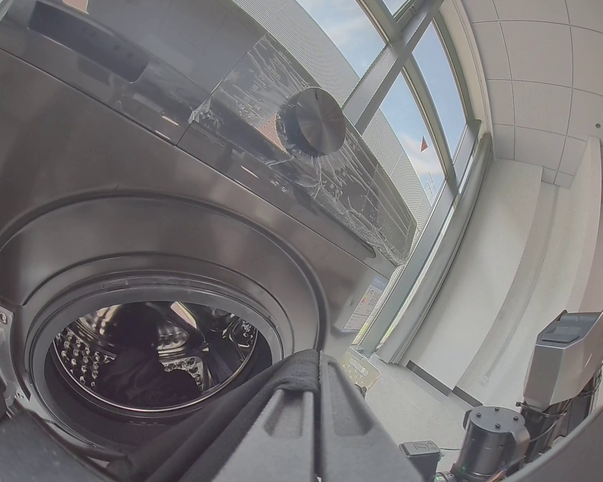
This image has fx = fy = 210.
Looking at this photo, what's the depth of the drum at [142, 372]? Round it.
The depth is 32 cm.
Depth of the spot at [317, 233] from the viewer? Round it.
The depth is 22 cm.
How far from the camera would you say the spot at [169, 118] is? Round it.
I'd say 11 cm.
